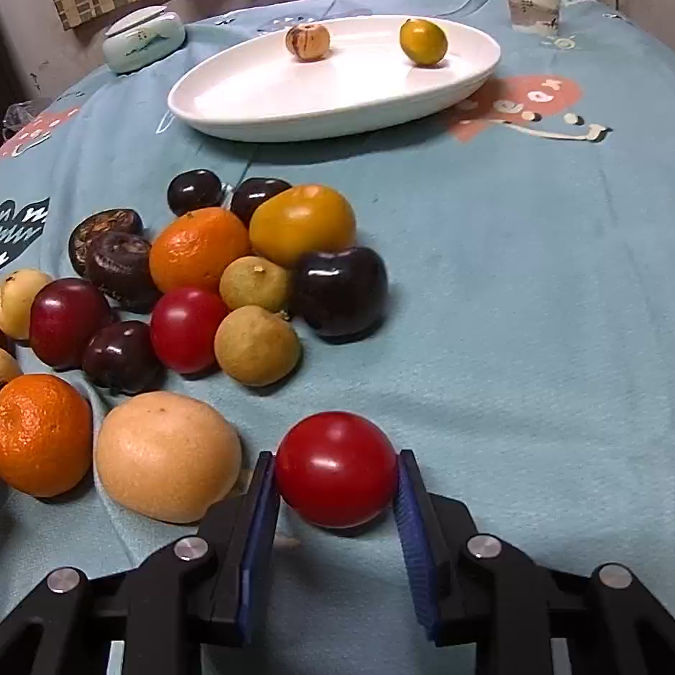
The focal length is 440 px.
Input: Hey, in this wrist-cam shot, is the red tomato @ (337, 469) down or up from the white oval plate @ (272, 106)?
Output: down
Input: Taking the white oval plate @ (272, 106) as the reference, is the red tomato @ (337, 469) farther or closer from the camera's point of view?
Output: closer
Input: Considering the gripper fingers open to 3 inches, is the red tomato @ (337, 469) too wide to fit between them? Answer yes or no.
Output: No.
